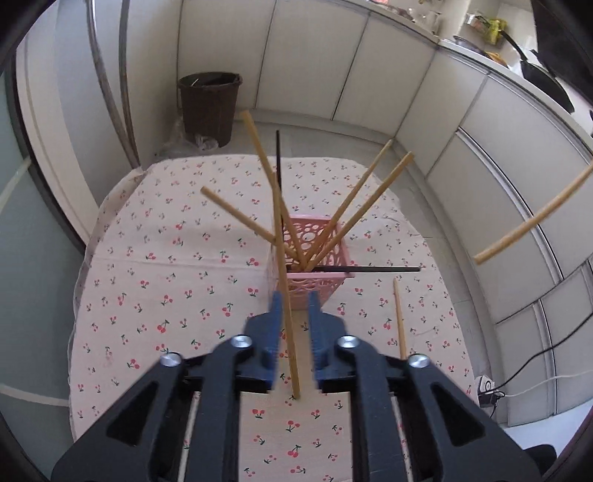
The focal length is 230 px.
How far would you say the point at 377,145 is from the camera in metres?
1.215

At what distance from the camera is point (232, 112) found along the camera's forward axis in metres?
0.791

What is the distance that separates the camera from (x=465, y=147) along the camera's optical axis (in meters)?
0.686

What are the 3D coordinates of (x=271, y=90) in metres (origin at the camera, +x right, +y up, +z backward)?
(-0.121, 0.717, -0.907)

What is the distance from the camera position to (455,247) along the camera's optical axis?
0.805 meters

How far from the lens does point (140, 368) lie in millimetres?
193

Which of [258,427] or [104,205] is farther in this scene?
[104,205]

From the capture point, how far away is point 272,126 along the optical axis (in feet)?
3.470

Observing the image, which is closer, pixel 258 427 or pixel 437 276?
pixel 258 427

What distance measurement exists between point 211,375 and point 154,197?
15.12 inches

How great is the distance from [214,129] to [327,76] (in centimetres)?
58.1

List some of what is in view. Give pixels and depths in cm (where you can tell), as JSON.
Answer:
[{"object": "brown bin", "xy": [209, 106], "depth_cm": 68.2}, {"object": "cherry-print cloth", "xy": [156, 267], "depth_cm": 27.4}, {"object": "pink holder", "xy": [315, 274], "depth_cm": 20.7}, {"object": "wooden chopstick", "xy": [284, 282]}]

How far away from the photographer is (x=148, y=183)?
359 millimetres

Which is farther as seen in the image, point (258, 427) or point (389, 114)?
point (389, 114)

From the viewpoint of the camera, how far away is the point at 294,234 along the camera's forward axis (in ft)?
0.788

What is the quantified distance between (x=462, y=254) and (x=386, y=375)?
0.953 m

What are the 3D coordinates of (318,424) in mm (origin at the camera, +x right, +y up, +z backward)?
(26, -213, -204)

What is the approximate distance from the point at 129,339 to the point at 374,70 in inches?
50.01
